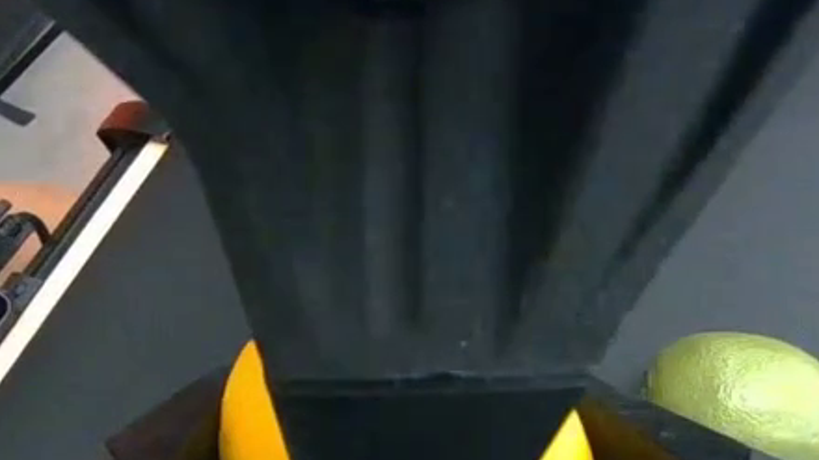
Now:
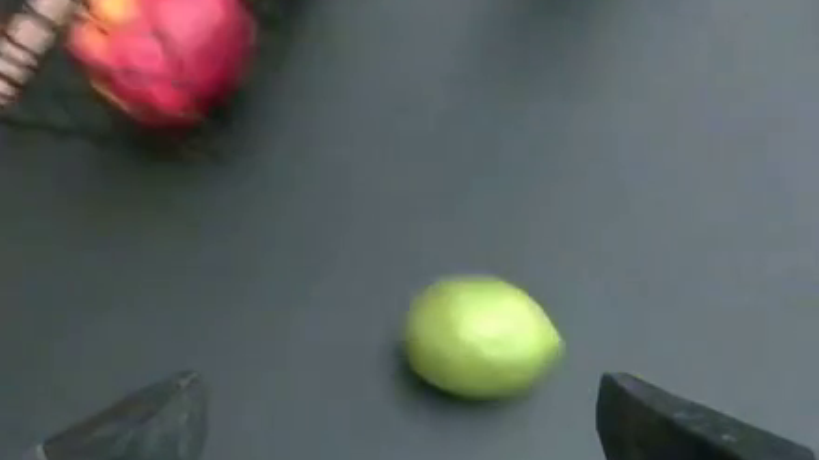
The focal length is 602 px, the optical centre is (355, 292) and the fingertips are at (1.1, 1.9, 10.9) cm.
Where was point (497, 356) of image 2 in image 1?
[776, 432]
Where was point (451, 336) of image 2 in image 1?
[713, 402]
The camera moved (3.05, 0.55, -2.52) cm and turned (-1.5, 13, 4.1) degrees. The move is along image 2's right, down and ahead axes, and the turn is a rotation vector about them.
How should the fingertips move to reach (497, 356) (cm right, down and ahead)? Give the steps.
Same point in image 1: (776, 432)
Lens distortion: small
Without the rotation = (776, 432) rotated by (1.5, -13, -4.1) degrees = (603, 378)
Disparity in x = 603 - 497 = 106 px
Pixels from centre = 603 - 355 = 248 px
Depth = (focal length × move right - pixels from centre × move ahead) / disparity = (602 × 3.05 - 248 × (-2.52)) / 106 = (1836.1 - (-624.96)) / 106 = 2461.06 / 106 = 23.2 cm
Right of the camera = (x - centre x) × depth / focal length = (497 - 355) × 23.2 / 602 = 5.5 cm
Down from the camera = (y - centre y) × depth / focal length = (356 - 292) × 23.2 / 602 = 2.5 cm
Offset = (right, down, depth) - fingertips = (5.5, 2.5, 23.2) - (1.1, 1.9, 10.9) = (4.4, 0.6, 12.3) cm
Between the fingers? no
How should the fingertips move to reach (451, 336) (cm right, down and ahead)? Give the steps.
Same point in image 1: (713, 402)
Lens distortion: small
Without the rotation = (713, 402) rotated by (1.5, -13, -4.1) degrees = (552, 357)
Disparity in x = 552 - 451 = 101 px
Pixels from centre = 552 - 355 = 197 px
Depth = (focal length × move right - pixels from centre × move ahead) / disparity = (602 × 3.05 - 197 × (-2.52)) / 101 = (1836.1 - (-496.44)) / 101 = 2332.54 / 101 = 23.1 cm
Right of the camera = (x - centre x) × depth / focal length = (451 - 355) × 23.1 / 602 = 3.7 cm
Down from the camera = (y - centre y) × depth / focal length = (336 - 292) × 23.1 / 602 = 1.7 cm
Offset = (right, down, depth) - fingertips = (3.7, 1.7, 23.1) - (1.1, 1.9, 10.9) = (2.6, -0.2, 12.2) cm
Between the fingers? no
